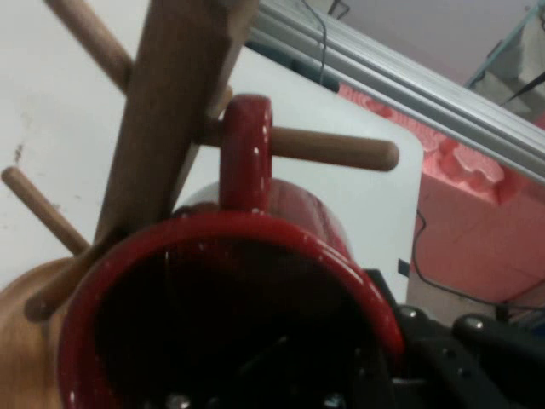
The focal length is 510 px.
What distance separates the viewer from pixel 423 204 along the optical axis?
1.107 meters

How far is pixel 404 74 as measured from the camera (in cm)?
85.0

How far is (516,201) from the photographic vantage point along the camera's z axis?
1050 mm

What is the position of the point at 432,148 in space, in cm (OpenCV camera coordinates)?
(32.6, -11.4, 106.2)

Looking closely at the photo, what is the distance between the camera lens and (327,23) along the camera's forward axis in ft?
2.750

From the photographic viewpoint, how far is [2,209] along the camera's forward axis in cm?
40.9

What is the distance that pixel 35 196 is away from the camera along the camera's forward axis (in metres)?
0.257

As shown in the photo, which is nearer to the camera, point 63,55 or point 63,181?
point 63,181

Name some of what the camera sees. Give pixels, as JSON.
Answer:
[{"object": "peg", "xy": [332, 149]}, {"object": "red mug", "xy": [289, 214]}]

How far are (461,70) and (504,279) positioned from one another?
536 mm

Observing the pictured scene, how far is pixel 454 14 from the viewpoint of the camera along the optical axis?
956 mm

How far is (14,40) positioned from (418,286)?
1093 millimetres

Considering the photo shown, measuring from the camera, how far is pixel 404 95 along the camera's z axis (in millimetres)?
860

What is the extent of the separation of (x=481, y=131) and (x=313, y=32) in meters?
0.332

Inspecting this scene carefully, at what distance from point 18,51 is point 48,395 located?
33.3 cm

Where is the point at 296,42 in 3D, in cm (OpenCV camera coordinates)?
(3.8, -25.8, 82.3)

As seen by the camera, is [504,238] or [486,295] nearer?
[504,238]

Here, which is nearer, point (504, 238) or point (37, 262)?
point (37, 262)
